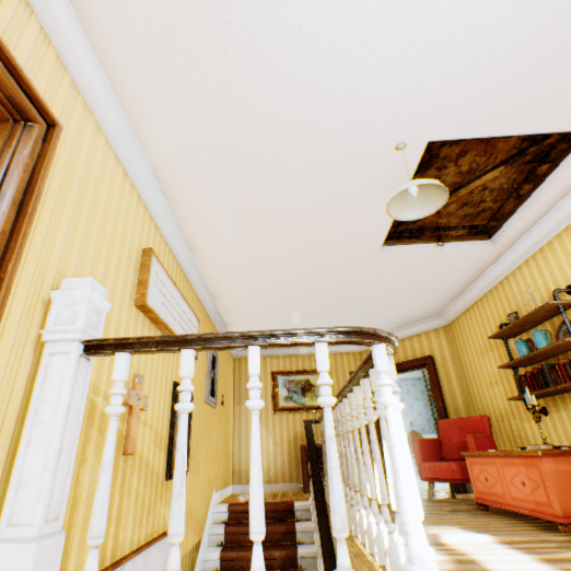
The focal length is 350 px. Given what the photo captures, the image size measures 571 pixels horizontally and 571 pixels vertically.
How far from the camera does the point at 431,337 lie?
7.58m

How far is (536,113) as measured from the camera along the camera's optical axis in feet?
10.0

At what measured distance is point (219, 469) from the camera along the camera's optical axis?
6416 mm

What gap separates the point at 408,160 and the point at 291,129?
4.01 feet

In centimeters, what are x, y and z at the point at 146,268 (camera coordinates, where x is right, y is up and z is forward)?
(-131, 16, 319)

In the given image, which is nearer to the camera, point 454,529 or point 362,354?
point 454,529

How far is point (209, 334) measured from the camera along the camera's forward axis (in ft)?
5.75

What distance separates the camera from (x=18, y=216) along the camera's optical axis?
1615 mm

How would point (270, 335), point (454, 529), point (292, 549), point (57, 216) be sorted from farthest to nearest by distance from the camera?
point (292, 549) > point (454, 529) > point (57, 216) > point (270, 335)

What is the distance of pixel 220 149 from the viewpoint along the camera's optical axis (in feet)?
10.3

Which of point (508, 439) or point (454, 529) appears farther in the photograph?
point (508, 439)

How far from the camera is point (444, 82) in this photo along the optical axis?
273 cm

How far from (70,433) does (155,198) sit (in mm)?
2504

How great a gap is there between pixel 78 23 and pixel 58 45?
0.21 metres

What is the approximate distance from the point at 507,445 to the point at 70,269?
647 centimetres

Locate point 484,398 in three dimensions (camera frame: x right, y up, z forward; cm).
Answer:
(337, -193, 621)

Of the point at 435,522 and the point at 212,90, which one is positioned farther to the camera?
the point at 435,522

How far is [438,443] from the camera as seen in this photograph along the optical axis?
6.06 meters

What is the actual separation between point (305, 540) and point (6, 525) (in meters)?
4.95

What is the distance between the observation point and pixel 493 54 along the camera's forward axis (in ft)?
8.40

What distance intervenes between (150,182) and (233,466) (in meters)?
6.80

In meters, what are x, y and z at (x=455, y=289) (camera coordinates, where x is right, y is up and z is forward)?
(2.97, -0.06, 6.33)

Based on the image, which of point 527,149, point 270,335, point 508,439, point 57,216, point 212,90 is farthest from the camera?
point 508,439
